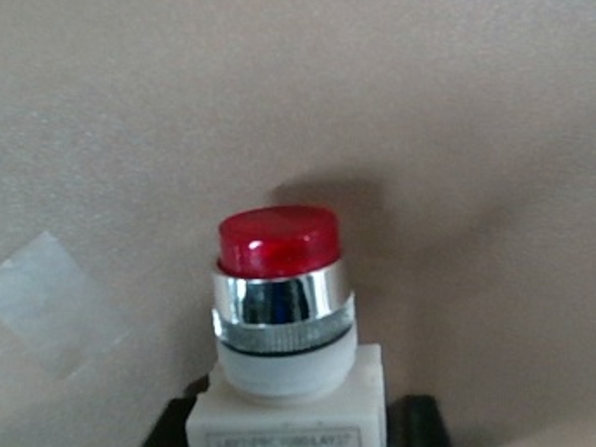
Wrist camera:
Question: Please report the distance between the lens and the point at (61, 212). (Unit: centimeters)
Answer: 15.0 cm.

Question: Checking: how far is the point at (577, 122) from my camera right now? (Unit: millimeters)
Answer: 131 mm.

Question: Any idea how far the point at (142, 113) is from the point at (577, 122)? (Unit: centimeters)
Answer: 9.0 cm.

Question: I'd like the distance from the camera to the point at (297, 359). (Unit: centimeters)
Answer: 12.6 cm.

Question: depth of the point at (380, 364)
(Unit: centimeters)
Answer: 14.1 cm.

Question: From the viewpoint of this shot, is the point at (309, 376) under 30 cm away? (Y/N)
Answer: Y.

